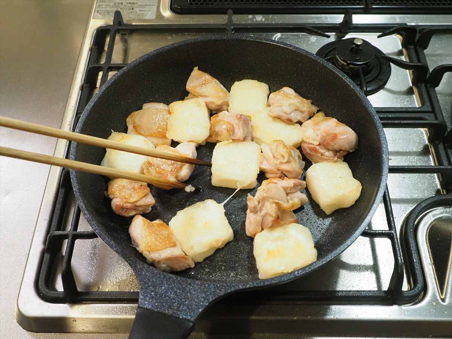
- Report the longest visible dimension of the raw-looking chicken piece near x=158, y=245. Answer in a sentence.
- It's about 6.0 centimetres long.
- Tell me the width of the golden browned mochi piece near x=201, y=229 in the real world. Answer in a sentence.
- I'd put it at 4.5 centimetres.
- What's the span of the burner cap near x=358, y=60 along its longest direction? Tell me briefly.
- Around 7.3 centimetres long.
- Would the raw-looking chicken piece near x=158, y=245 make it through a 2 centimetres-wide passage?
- No
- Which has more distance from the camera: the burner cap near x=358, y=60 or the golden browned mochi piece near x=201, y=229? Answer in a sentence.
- The burner cap sits farther back.
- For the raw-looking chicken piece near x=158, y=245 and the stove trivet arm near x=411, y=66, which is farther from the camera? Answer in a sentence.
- The stove trivet arm sits farther back.
